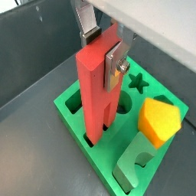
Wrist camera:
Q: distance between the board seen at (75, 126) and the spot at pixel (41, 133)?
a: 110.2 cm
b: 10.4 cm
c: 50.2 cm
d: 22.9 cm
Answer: b
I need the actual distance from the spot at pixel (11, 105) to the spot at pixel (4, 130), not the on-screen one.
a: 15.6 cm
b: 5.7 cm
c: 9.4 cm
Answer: b
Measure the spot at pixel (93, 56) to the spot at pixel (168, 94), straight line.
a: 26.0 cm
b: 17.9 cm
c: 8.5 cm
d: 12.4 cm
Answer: a
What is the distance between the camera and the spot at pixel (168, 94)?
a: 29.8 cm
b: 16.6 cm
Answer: a
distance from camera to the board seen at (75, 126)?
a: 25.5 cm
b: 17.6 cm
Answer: a
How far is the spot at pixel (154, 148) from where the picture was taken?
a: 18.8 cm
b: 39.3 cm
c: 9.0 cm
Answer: a
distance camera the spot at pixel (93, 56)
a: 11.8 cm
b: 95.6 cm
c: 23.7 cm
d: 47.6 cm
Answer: a
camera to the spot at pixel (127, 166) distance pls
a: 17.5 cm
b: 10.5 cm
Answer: a
